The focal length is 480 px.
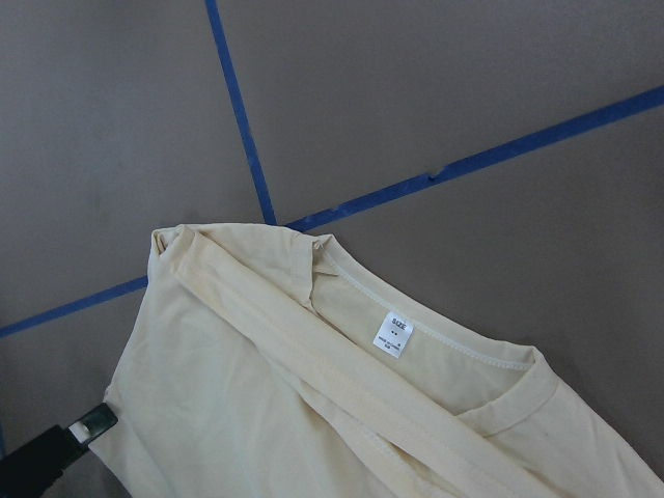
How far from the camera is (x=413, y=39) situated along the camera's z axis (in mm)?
316

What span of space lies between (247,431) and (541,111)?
12.13 inches

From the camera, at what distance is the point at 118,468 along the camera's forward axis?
426 mm

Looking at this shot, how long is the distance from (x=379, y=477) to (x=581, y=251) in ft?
0.647

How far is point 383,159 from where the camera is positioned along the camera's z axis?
327mm

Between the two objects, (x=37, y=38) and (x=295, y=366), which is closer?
(x=295, y=366)

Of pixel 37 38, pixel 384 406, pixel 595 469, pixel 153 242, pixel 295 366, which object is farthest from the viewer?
pixel 37 38

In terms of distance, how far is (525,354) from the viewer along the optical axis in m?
0.290

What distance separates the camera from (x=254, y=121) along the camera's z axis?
14.64 inches

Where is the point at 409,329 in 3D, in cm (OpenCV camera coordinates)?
(5.0, 5.4, 31.6)

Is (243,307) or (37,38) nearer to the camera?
(243,307)

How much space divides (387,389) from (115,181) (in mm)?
304

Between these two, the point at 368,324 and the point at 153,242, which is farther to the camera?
the point at 153,242

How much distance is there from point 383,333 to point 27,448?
0.282m

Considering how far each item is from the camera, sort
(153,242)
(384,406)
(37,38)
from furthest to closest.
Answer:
(37,38) > (153,242) > (384,406)

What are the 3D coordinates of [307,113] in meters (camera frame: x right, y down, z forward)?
(-0.019, -0.098, 0.351)

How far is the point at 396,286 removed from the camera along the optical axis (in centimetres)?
32.4

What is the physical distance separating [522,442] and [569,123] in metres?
0.192

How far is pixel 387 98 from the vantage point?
1.064ft

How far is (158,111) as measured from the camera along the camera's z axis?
0.415 metres

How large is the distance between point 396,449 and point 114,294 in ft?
0.937

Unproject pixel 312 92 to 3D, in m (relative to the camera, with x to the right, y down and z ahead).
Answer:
(-0.015, -0.113, 0.349)

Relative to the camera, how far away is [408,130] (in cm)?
31.9
